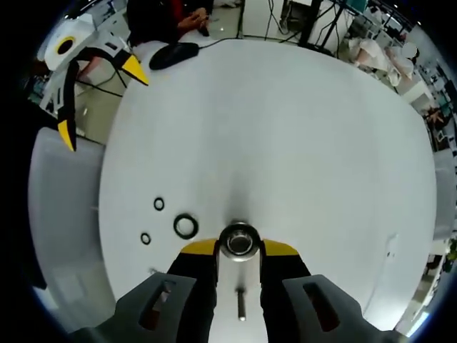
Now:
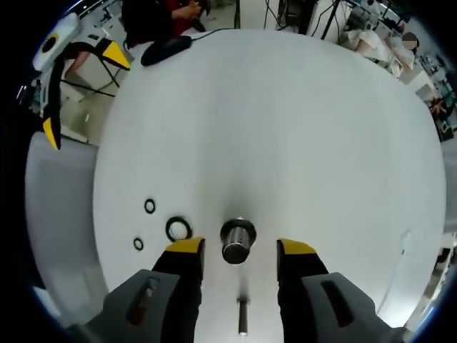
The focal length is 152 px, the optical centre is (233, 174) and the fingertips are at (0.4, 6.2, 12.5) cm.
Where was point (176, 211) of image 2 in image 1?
[184, 208]
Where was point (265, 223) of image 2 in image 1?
[261, 222]
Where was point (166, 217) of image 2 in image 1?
[174, 214]
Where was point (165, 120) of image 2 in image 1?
[173, 126]
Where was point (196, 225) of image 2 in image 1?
[202, 221]
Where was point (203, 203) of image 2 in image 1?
[207, 202]
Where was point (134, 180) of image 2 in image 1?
[143, 179]
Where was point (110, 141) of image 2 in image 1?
[118, 141]
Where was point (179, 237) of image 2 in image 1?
[186, 232]
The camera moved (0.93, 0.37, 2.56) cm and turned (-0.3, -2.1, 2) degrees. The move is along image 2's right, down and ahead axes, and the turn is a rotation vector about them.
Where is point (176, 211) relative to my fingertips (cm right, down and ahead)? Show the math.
Match in image 1: (184, 208)
Lens distortion: small
Corrected for the turn = (184, 208) rotated by (0.3, 2.1, -2) degrees = (191, 208)
Shift in x = 191 - 176 = 15 px
Pixels from centre = 191 - 233 = -42 px
Depth = (focal length × move right - pixels from centre × move ahead) / shift = (152 × 0.93 - (-42) × 2.56) / 15 = (141.36 - (-107.52)) / 15 = 248.88 / 15 = 16.6 cm
Right of the camera ≈ -6.7 cm
Down from the camera ≈ 4.3 cm
From the fingertips = (right, down, depth) - fingertips = (-6.7, 4.3, 16.6) - (0.4, 6.2, 12.5) = (-7.1, -1.9, 4.1) cm
Between the fingers? no
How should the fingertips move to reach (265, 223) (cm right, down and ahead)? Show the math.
Match in image 1: (261, 222)
Lens distortion: small
Corrected for the turn = (261, 222) rotated by (0.3, 2.1, -2) degrees = (268, 220)
Shift in x = 268 - 265 = 3 px, too small to triangulate
Estimated depth ≈ 15.0 cm
Right of the camera ≈ 3.3 cm
Down from the camera ≈ 5.1 cm
From the fingertips = (right, down, depth) - fingertips = (3.3, 5.1, 15.0) - (0.4, 6.2, 12.5) = (2.9, -1.1, 2.5) cm
Between the fingers? no
